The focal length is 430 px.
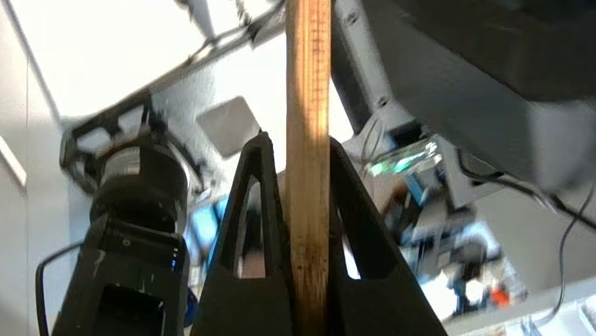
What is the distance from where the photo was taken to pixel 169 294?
0.315 meters

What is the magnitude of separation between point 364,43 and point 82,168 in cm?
29.5

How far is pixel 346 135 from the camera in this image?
0.443 metres

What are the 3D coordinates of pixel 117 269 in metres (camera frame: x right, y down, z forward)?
(-0.135, 0.076, 0.305)

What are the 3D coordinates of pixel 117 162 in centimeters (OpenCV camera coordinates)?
(-16.6, -0.5, 37.7)

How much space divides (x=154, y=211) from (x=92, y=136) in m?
0.114

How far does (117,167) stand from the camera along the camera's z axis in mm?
370

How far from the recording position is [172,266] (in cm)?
33.1

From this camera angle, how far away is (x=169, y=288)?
31.8 cm

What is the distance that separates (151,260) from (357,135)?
0.777 ft

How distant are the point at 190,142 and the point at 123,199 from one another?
96 millimetres

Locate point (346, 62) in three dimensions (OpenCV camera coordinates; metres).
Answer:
(0.042, -0.095, 0.392)

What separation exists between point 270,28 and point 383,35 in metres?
0.093

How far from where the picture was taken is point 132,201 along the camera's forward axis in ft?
1.146

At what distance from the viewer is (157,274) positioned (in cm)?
32.0

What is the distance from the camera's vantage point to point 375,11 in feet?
1.092

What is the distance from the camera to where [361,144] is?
0.454 m
